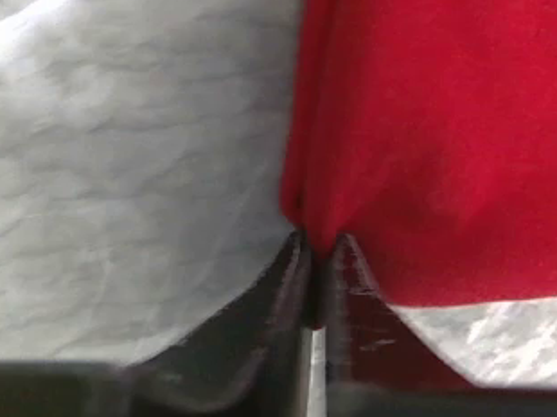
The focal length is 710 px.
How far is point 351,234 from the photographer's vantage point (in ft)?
0.47

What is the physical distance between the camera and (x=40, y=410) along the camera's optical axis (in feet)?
0.11

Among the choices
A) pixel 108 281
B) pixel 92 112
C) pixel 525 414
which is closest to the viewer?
pixel 525 414

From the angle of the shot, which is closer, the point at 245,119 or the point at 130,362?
the point at 245,119

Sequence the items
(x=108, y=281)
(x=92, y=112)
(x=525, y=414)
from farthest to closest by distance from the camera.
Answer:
1. (x=108, y=281)
2. (x=92, y=112)
3. (x=525, y=414)

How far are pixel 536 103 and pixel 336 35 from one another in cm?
5.0

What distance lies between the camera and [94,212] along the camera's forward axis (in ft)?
0.43

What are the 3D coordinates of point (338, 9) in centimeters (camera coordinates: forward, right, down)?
(12.3, 1.1, -3.6)

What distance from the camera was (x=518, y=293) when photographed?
176 mm

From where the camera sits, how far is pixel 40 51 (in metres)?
0.11

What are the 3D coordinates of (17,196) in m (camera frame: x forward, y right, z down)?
(0.125, -0.044, -0.002)

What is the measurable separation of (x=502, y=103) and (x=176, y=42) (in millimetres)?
68

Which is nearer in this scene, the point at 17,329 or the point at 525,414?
the point at 525,414

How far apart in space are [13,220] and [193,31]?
0.04m

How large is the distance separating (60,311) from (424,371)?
0.281 feet

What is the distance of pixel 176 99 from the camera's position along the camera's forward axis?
12.5 cm

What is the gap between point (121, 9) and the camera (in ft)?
0.37

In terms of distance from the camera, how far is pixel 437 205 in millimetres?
151

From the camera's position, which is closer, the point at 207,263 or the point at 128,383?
the point at 128,383

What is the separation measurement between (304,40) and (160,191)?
0.127 ft

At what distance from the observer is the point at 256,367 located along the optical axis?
0.261ft

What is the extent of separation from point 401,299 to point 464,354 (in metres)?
0.05

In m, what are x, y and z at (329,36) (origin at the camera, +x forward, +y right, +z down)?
(0.126, 0.009, -0.031)
